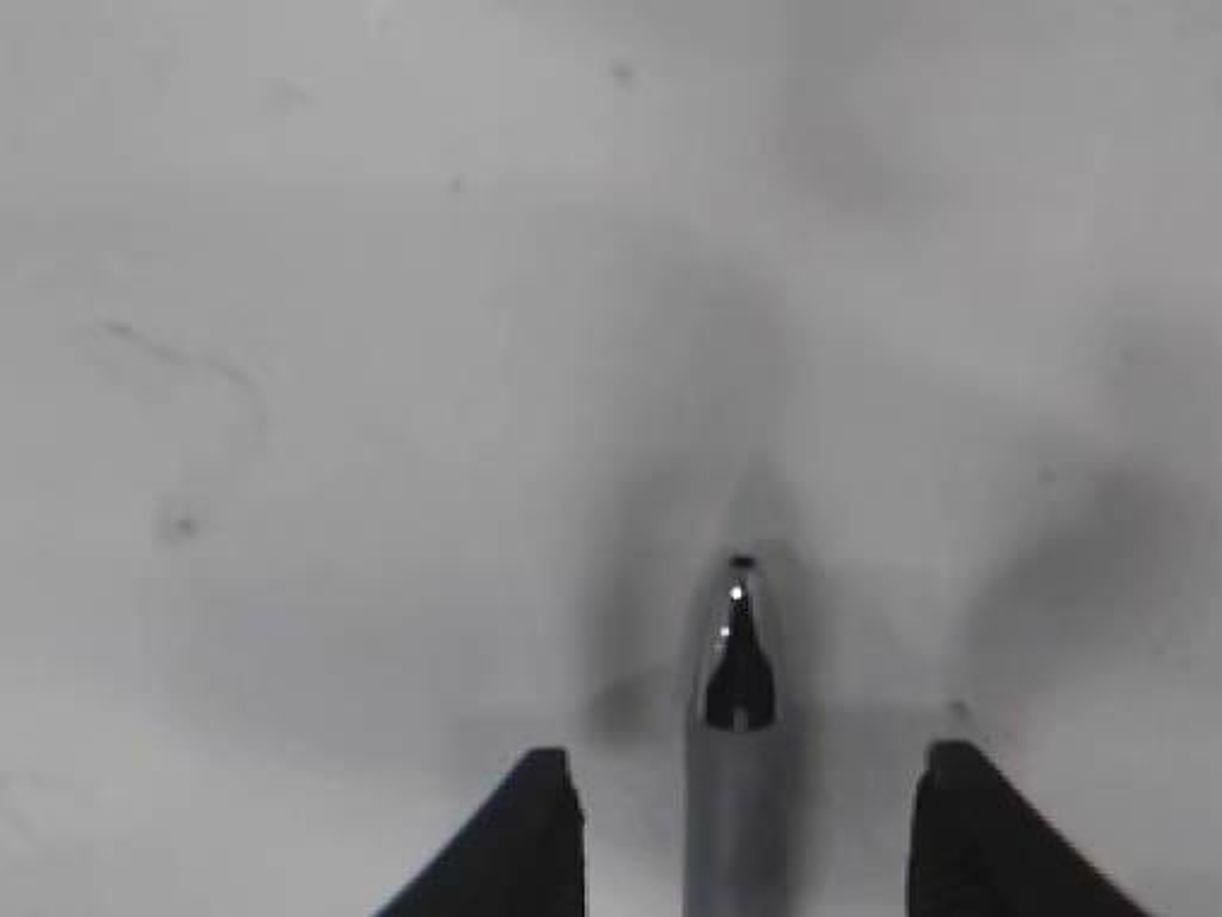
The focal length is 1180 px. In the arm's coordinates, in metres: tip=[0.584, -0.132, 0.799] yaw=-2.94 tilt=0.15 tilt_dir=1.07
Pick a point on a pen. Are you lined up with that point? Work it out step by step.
Pen: at (737, 821)
Going straight down, the gripper lands at: (741, 781)
Error right in the picture ≈ 0.000 m
Error up in the picture ≈ -0.003 m
Picture right, in the arm's axes = (cos(yaw), sin(yaw)) = (cos(-2.94), sin(-2.94)) = (-0.980, -0.200)
Picture up, in the arm's axes = (-sin(yaw), cos(yaw)) = (0.200, -0.980)
Move = error right × picture right + error up × picture up = 0.000 × (-0.980, -0.200) + (-0.003) × (0.200, -0.980) = (-0.001, 0.003) m
Goal = tip + move = (0.584, -0.132) + (-0.001, 0.003) = (0.583, -0.129) m
Length of the move = √((-0.001)² + 0.003²) = 0.003 m
Lined up (within 0.02 m)? 0.003 < 0.02, so yes
